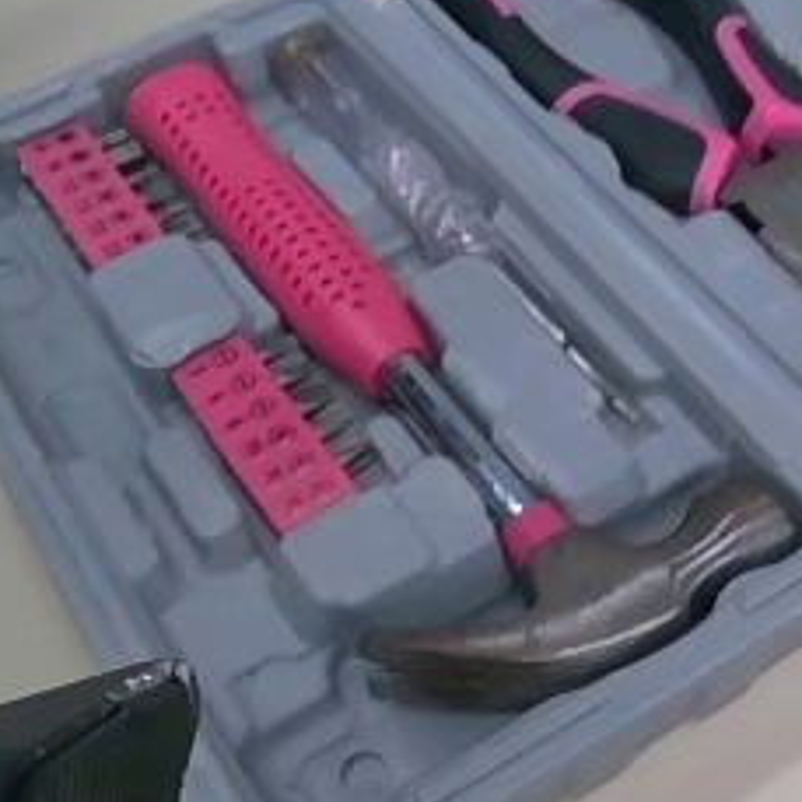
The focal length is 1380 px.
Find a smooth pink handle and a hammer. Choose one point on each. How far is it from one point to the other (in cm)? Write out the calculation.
Smooth pink handle: pixel (299, 250), depth ≈ 27.3 cm
Hammer: pixel (611, 600), depth ≈ 23.2 cm
Gap across the image ≈ 9.1 cm
Depth gap = 27.3 − 23.2 = 4.1 cm
Distance = √(gap across the image² + depth gap²) = √(9.1² + 4.1²) = 10.0 cm
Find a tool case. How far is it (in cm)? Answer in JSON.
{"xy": [337, 793], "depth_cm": 22.7}
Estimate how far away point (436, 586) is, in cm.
23.9
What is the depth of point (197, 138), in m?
0.296
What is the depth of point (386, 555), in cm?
23.9
